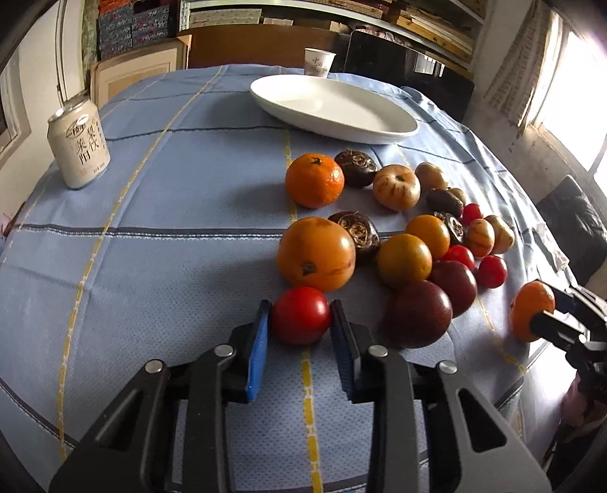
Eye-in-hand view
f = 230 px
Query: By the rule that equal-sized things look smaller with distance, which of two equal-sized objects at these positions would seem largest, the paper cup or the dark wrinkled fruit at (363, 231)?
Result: the dark wrinkled fruit
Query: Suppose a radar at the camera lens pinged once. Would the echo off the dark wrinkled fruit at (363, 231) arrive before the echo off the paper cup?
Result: yes
